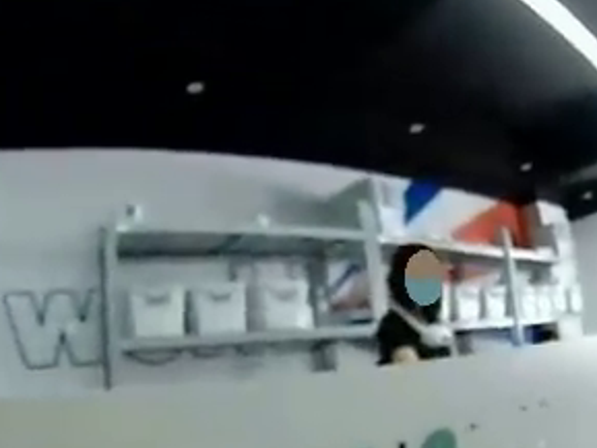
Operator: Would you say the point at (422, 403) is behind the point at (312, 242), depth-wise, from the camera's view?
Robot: No.
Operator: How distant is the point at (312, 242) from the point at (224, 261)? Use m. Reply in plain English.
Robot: I'd say 0.58 m.
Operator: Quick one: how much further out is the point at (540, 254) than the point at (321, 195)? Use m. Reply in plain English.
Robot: About 0.55 m further away.
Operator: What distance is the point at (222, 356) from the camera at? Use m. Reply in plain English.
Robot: About 2.56 m.
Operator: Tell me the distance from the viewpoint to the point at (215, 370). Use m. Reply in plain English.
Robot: It's about 2.51 m away.
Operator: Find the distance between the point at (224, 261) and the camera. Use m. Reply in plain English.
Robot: Its depth is about 2.77 m.
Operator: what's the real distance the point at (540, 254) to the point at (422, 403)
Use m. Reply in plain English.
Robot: Close to 4.32 m.
